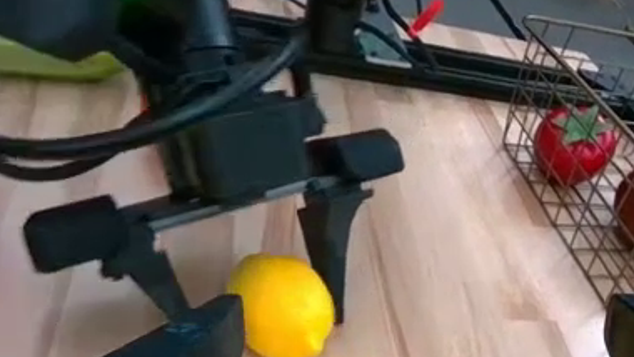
Question: If the camera image is displayed rotated a half-turn, which side, left or right, would the yellow lemon be on relative to the tomato located at <578, 135>?
Answer: right

Question: A laser rangefinder at the camera fires one pulse that strikes both the yellow lemon and the tomato located at <578, 135>. Does the reflection off the yellow lemon come back later?
Answer: no

Question: Which side of the tomato located at <578, 135>, right or left from the camera's view, can a gripper come in from sideways with no risk of bumping the yellow lemon?
Answer: right

